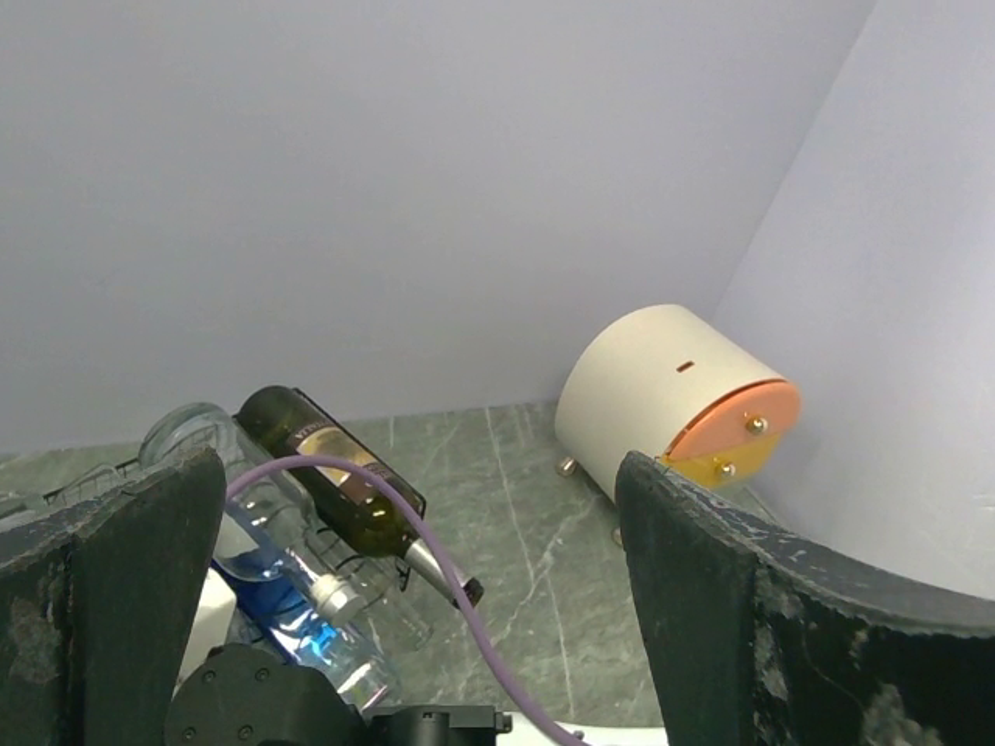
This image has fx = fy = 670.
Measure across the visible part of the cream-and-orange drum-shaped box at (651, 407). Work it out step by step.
Real size ≈ 25.0 cm
Edge pixels: (580, 357), (749, 476)
Size in pixels = √((749 − 580)² + (476 − 357)²) = 207 px
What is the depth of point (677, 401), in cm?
72.2
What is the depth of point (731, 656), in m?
0.09
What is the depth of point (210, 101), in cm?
62.0
